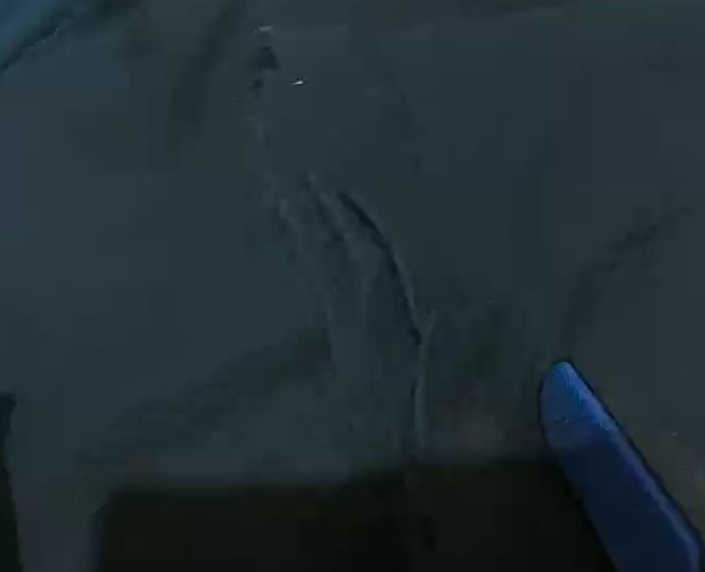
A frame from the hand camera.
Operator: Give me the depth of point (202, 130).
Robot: 164 mm
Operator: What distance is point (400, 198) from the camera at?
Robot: 153 mm
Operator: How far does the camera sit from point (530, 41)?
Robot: 183 mm
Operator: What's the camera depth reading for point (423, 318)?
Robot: 139 mm
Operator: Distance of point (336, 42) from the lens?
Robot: 175 mm
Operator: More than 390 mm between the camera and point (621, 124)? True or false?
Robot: false
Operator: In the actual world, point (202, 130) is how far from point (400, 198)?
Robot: 55 mm
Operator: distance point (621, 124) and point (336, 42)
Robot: 84 mm
